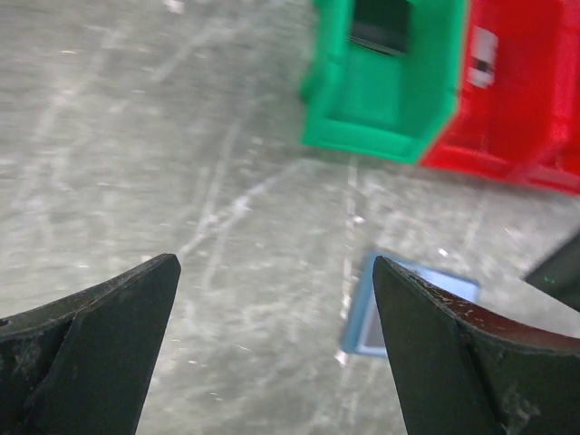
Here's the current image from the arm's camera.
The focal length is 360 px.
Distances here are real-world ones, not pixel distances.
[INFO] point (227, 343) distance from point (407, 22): 364 millimetres.
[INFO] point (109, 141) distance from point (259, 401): 272 millimetres.
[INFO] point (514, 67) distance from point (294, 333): 366 millimetres.
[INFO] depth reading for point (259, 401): 339 millimetres.
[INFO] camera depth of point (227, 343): 328 millimetres.
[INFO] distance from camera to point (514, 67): 379 millimetres.
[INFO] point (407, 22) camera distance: 358 millimetres.
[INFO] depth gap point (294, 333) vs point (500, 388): 282 millimetres.
